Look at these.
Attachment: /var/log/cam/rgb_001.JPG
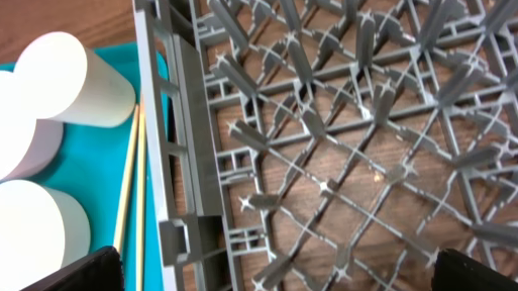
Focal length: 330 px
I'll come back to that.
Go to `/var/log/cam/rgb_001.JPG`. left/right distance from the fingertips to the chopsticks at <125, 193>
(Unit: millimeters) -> left: 153 mm
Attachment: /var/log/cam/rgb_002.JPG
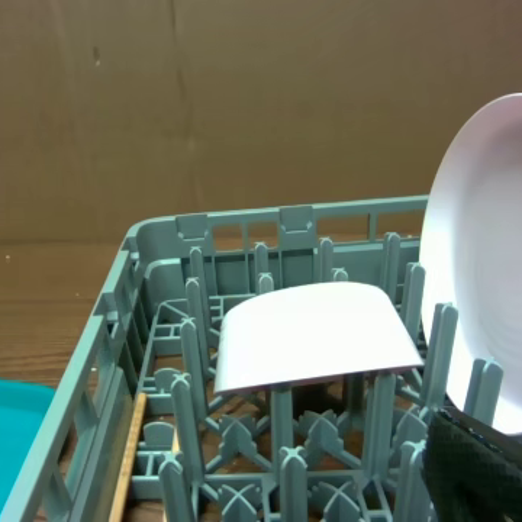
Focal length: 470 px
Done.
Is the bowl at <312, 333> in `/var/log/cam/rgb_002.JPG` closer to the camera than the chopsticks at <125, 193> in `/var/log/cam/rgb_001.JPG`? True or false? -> true
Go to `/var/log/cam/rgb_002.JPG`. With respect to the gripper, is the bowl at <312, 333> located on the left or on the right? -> right
